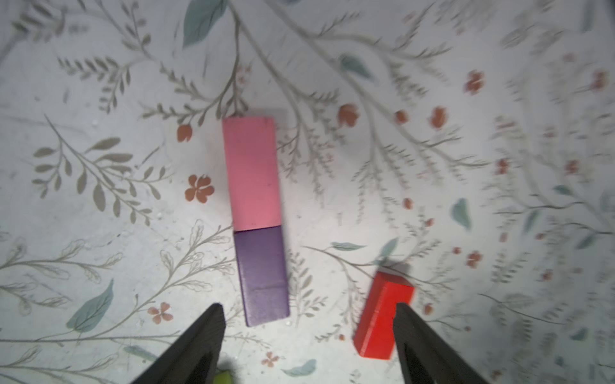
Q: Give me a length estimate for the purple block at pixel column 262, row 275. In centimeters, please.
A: Approximately 5.8 cm.
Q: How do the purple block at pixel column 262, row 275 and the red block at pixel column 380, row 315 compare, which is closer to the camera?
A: The purple block.
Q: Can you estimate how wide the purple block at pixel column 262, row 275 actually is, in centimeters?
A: Approximately 2.9 cm.
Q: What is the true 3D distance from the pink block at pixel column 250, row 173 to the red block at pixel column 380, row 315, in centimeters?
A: Approximately 13.6 cm.
